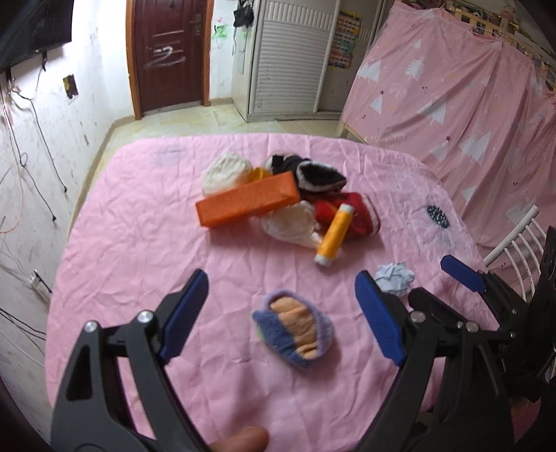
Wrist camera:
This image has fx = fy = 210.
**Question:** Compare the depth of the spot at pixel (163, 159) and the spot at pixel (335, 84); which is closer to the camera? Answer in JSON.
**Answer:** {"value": "spot at pixel (163, 159)"}

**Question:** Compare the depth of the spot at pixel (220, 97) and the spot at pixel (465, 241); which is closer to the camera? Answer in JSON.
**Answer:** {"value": "spot at pixel (465, 241)"}

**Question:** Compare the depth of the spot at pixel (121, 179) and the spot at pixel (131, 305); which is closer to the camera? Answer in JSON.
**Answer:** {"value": "spot at pixel (131, 305)"}

